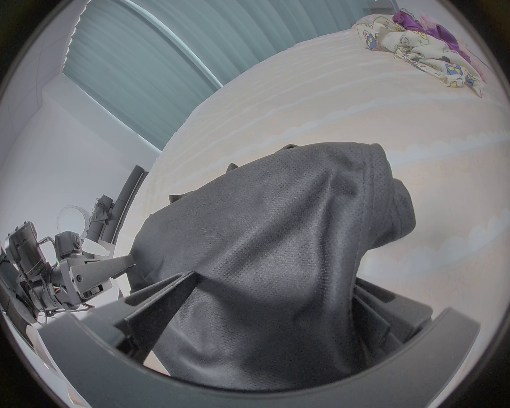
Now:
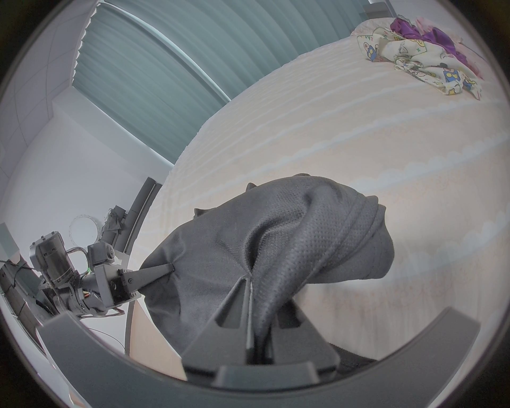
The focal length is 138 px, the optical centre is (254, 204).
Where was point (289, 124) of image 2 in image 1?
[278, 105]
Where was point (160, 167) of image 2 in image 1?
[148, 154]
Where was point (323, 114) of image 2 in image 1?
[316, 94]
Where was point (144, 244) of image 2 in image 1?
[128, 234]
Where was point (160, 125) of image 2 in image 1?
[149, 111]
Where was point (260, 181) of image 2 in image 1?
[244, 161]
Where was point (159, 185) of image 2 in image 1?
[146, 172]
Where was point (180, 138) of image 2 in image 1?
[169, 125]
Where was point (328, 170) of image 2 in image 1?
hidden
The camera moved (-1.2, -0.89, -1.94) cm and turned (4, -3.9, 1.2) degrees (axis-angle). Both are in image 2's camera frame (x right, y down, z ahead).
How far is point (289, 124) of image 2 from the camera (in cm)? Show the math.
In image 1: (278, 105)
Lens distortion: too large to triangulate
Depth ≈ 22.8 cm
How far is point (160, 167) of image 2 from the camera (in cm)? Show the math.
In image 1: (148, 154)
Lens distortion: too large to triangulate
Depth ≈ 197.3 cm
